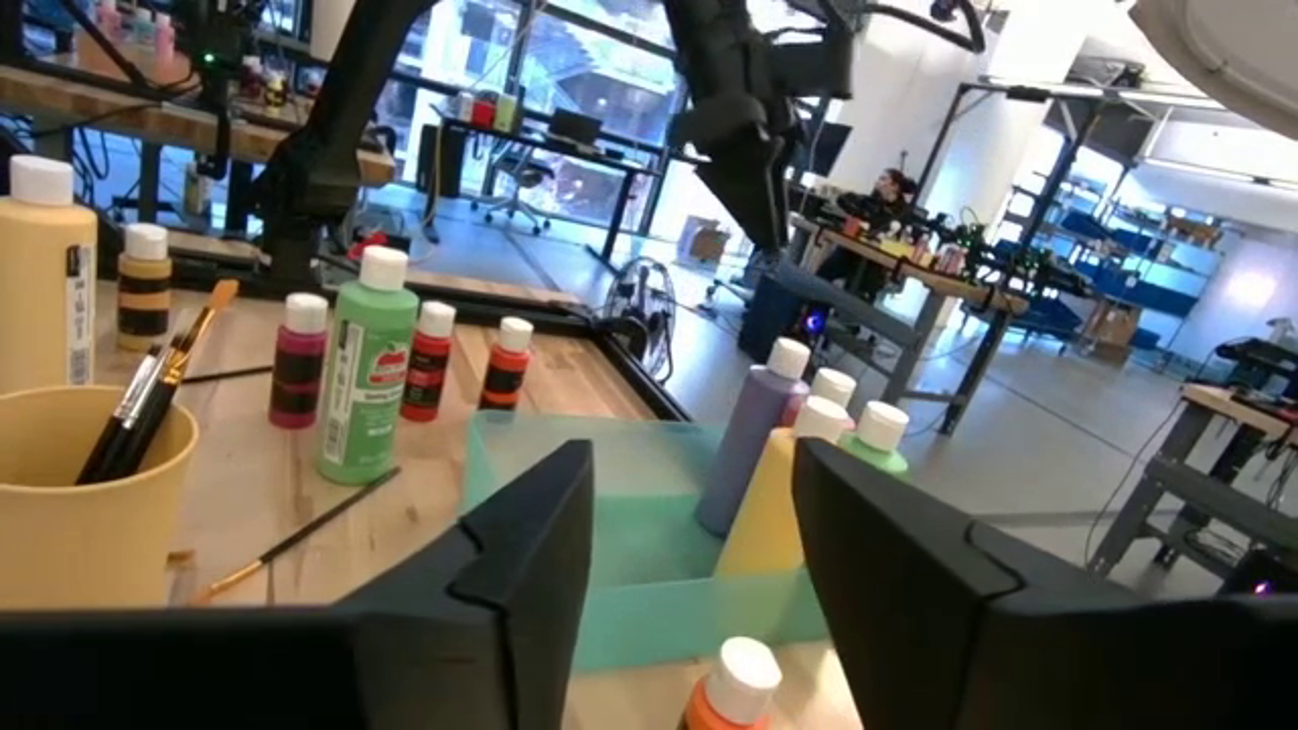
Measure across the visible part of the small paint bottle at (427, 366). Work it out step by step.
Physical size ≈ 10.3 cm
Endpoints: (417, 421), (440, 303)
Size in pixels = sqrt((440 - 417)^2 + (421 - 303)^2) = 120 px
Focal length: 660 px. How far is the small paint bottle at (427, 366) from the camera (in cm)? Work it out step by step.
Depth = focal length * physical size / size in pixels = 660 * 10.3 / 120 = 56.7 cm
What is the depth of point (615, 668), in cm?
37.2
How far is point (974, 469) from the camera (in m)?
3.245
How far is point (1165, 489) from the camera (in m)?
2.391
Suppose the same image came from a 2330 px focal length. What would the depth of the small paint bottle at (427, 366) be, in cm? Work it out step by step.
Depth = focal length * physical size / size in pixels = 2330 * 10.3 / 120 = 200.0 cm
